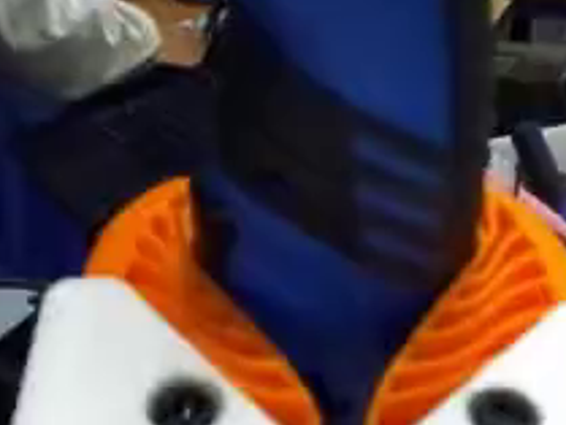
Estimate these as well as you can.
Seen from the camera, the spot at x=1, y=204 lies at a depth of 1.56 m.
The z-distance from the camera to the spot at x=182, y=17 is 1.85 m.
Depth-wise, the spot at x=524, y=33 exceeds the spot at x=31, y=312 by 2.57 m.
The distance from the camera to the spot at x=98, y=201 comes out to 1.06 m.
